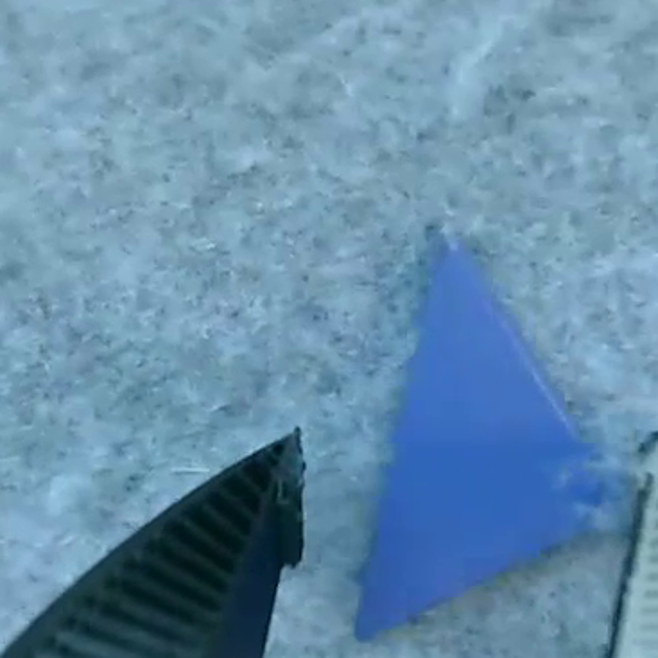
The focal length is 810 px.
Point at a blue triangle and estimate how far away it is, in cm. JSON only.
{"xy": [467, 456], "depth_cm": 11.8}
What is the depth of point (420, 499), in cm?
12.2
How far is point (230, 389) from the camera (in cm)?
12.5
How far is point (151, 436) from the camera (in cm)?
12.9
